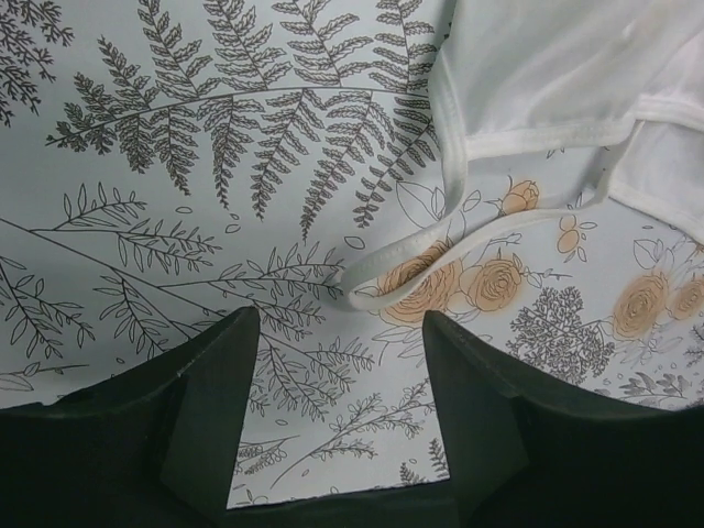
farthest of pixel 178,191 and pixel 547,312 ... Pixel 547,312.
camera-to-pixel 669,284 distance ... 9.5 inches.
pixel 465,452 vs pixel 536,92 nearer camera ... Pixel 465,452.
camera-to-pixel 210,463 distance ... 3.9 inches.
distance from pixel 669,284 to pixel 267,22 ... 9.9 inches.
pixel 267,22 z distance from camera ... 5.1 inches.
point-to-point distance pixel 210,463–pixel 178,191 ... 3.3 inches.
